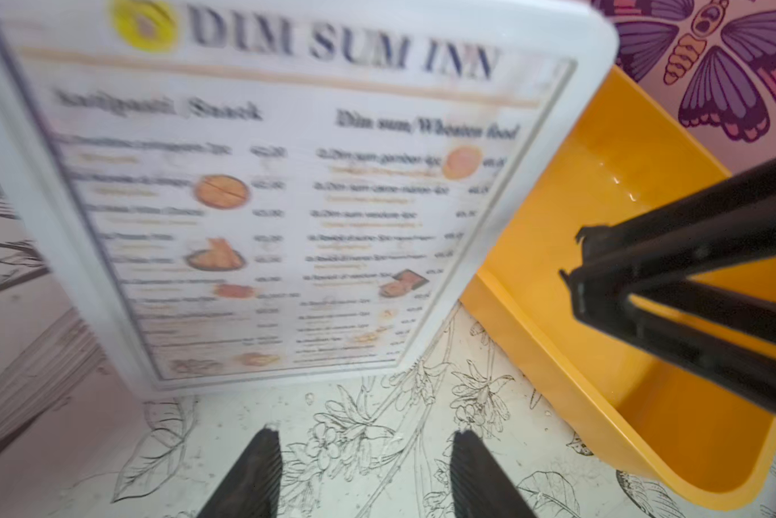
Would you say the menu sheet at (282,157) is less than 4.1 centimetres from the gripper's fingertips? Yes or no?
No
